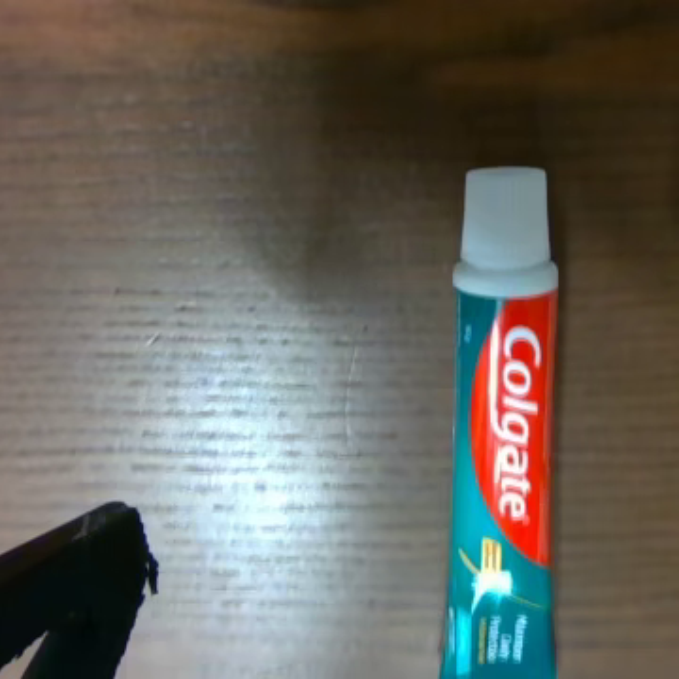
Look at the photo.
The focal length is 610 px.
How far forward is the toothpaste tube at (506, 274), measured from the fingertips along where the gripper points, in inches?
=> about 1.7 in
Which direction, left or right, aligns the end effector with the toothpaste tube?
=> right
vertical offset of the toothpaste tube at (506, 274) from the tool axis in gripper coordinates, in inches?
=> 1.3 in up
